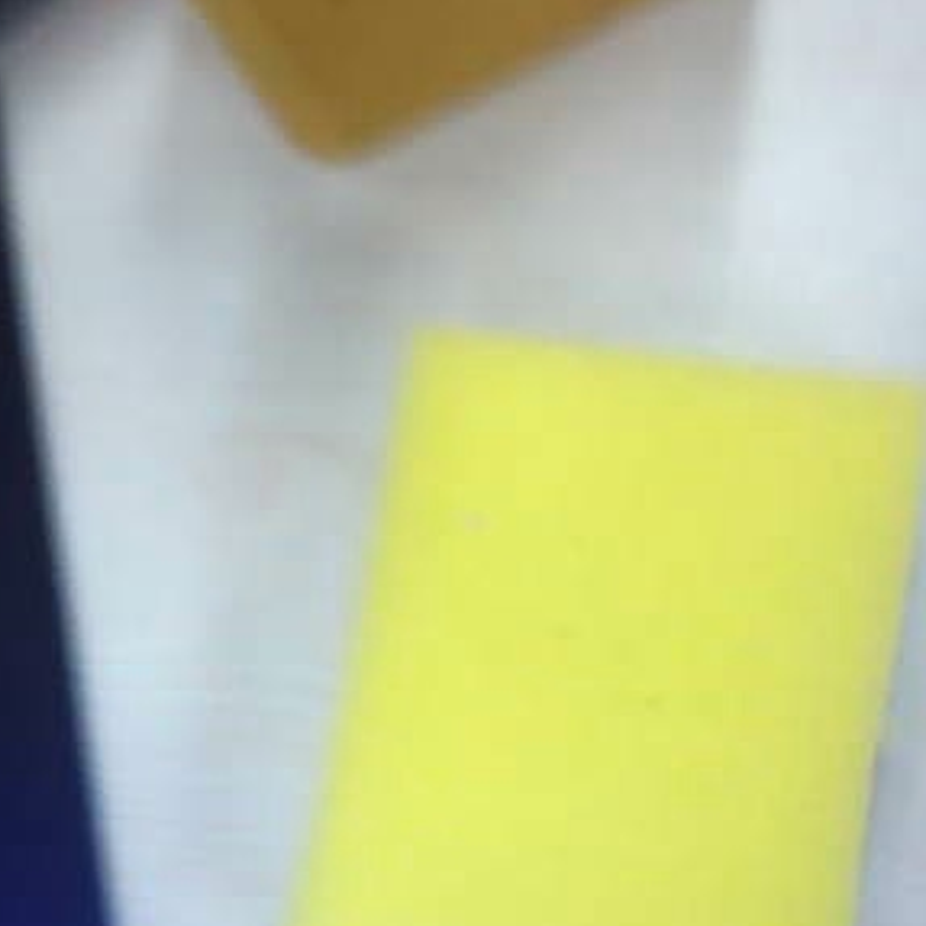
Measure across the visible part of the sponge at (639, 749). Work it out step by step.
Real size ≈ 6.3 cm
Edges: (352, 687), (866, 798)
Size in pixels = √((866 − 352)² + (798 − 687)²) = 526 px
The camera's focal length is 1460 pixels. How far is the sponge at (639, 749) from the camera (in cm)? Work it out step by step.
Distance = focal length × real size ÷ size in pixels = 1460 × 6.3 ÷ 526 = 17.5 cm
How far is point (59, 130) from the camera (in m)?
0.25
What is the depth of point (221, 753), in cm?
22.6
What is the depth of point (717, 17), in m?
0.22
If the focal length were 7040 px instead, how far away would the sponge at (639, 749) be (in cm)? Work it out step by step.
Distance = focal length × real size ÷ size in pixels = 7040 × 6.3 ÷ 526 = 84.3 cm
